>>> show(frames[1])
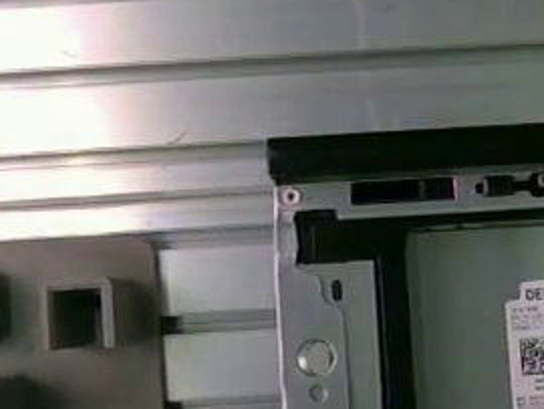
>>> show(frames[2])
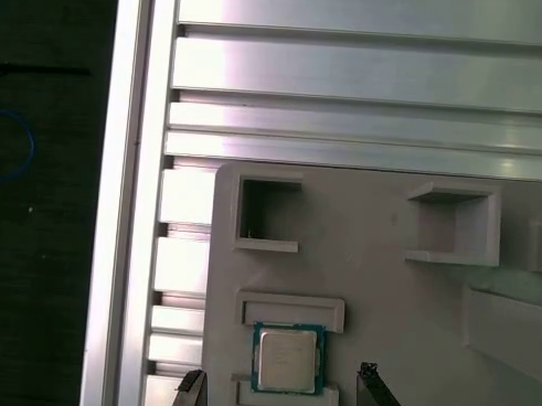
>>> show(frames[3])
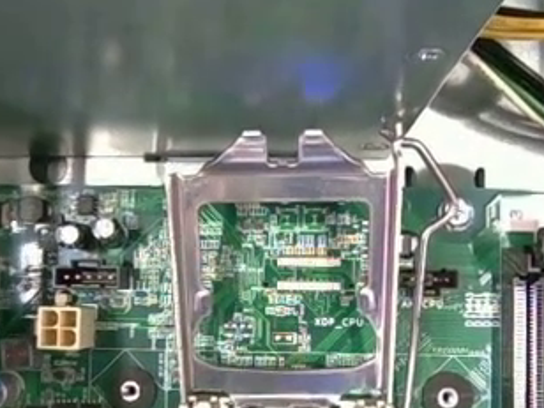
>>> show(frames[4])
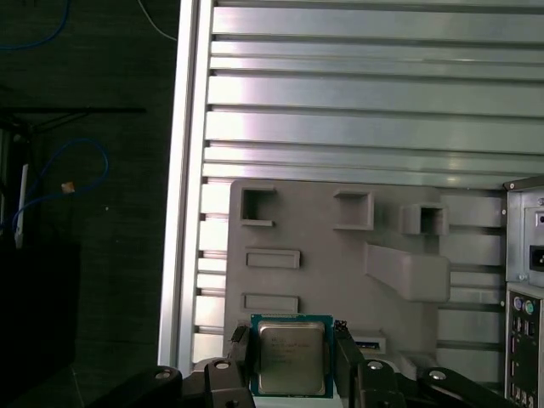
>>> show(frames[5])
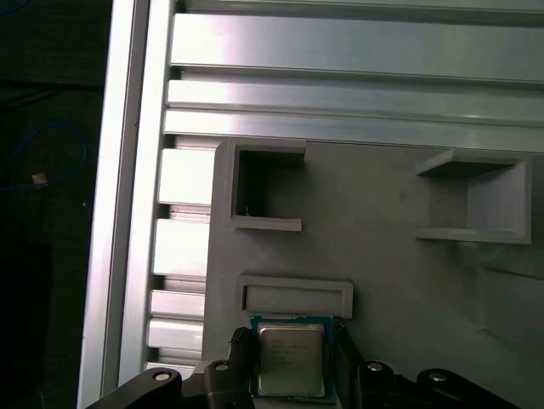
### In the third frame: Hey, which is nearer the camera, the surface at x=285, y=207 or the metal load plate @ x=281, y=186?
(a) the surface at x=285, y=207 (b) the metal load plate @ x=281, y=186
(b) the metal load plate @ x=281, y=186

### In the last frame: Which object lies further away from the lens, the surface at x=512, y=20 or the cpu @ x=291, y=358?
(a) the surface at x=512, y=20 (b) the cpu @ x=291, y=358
(a) the surface at x=512, y=20

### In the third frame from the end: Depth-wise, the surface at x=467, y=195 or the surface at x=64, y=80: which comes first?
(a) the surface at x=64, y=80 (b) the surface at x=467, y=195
(a) the surface at x=64, y=80

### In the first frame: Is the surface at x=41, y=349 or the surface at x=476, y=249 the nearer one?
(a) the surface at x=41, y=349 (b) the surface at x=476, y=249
(b) the surface at x=476, y=249

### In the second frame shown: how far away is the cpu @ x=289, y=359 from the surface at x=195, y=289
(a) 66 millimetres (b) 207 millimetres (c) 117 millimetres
(a) 66 millimetres

